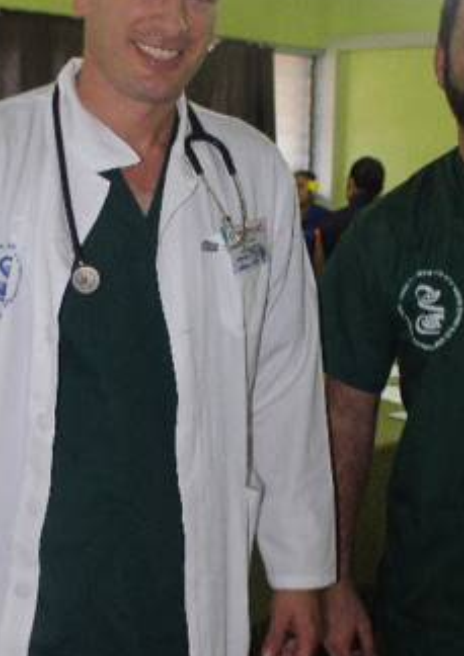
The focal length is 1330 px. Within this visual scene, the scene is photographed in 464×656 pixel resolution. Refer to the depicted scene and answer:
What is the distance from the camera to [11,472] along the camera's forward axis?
4.03 ft

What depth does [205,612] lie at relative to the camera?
1.27 m

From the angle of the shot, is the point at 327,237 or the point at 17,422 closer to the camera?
the point at 17,422

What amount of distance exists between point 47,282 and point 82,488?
0.19 m

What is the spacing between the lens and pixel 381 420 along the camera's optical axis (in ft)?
4.85

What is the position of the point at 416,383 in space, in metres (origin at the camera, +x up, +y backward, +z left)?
(-0.06, -1.43, -0.20)

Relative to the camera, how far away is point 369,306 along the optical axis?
1452 millimetres

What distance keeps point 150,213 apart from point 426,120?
1.06 feet

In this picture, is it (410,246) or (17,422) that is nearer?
(17,422)

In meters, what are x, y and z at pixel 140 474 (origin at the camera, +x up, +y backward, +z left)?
(-0.14, -1.25, 0.09)

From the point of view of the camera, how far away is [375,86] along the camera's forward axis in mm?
1414

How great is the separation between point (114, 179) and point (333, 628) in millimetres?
556

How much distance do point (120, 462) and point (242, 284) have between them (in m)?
0.21

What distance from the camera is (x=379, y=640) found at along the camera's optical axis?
1.50 metres

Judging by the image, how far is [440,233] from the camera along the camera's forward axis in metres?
1.43

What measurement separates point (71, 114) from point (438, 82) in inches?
14.8

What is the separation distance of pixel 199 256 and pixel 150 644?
377 millimetres

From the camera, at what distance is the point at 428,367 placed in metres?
1.41

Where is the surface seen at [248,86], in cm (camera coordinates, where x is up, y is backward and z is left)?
(25, -141, -2)

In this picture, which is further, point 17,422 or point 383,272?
point 383,272

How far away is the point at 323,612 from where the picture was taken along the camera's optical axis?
56.7 inches
